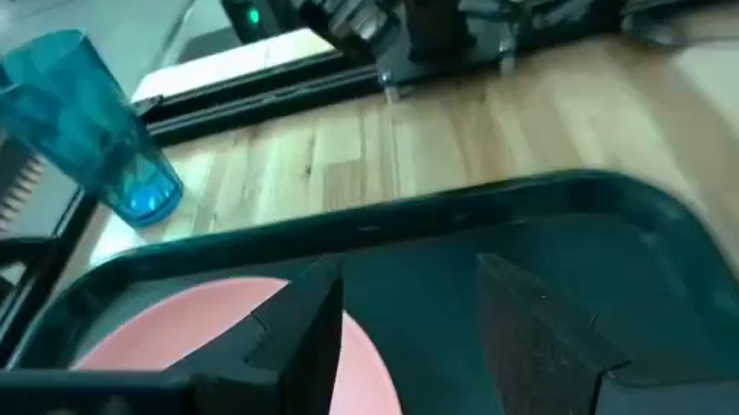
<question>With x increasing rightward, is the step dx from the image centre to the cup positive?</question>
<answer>No</answer>
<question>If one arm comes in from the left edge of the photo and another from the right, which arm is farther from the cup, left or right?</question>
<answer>Right</answer>
